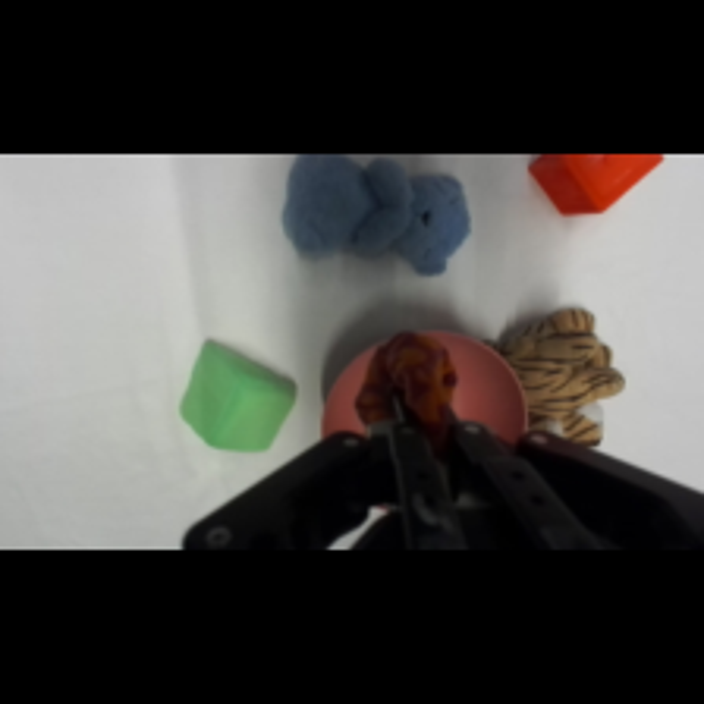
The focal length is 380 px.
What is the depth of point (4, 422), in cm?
38.0
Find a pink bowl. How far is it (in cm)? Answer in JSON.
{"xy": [488, 394], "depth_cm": 35.1}
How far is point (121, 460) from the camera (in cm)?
39.4
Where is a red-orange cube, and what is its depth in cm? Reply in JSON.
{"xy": [576, 183], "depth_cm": 28.9}
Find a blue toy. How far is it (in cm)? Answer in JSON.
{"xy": [334, 202], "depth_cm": 28.2}
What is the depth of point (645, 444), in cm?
40.4
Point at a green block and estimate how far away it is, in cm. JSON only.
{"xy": [231, 400], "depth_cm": 32.9}
